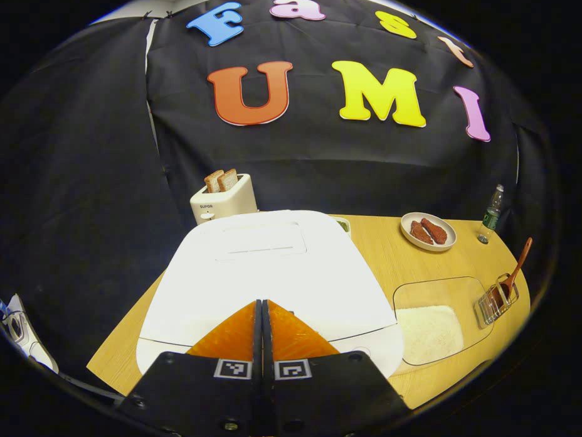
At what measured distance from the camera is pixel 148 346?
0.320 ft

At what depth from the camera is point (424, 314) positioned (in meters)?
0.277

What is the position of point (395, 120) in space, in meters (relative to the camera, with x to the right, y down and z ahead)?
(0.385, -0.395, 0.566)

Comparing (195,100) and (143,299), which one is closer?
(143,299)

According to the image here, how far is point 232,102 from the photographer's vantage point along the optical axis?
57.6 cm

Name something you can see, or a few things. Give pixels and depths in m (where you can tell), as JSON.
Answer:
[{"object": "rice cooker", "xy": [270, 276]}, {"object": "wire chopstick holder", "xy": [496, 301]}, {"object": "wooden spoon", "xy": [517, 267]}, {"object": "toaster", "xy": [222, 196], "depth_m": 0.444}]

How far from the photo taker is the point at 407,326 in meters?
0.261

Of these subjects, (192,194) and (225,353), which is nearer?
(225,353)

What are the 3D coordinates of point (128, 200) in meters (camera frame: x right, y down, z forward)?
(-0.595, -0.081, 0.555)

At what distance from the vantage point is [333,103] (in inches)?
22.51

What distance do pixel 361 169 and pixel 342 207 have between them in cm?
18.1

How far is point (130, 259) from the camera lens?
0.590m

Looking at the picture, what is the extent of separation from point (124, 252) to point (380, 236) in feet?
2.975

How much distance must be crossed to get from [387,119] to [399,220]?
1.337 ft

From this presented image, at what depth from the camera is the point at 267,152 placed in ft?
2.196

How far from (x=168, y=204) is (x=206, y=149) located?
31.0 cm

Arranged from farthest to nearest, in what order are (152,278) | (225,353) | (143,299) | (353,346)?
(152,278)
(143,299)
(353,346)
(225,353)

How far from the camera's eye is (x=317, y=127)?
619 mm
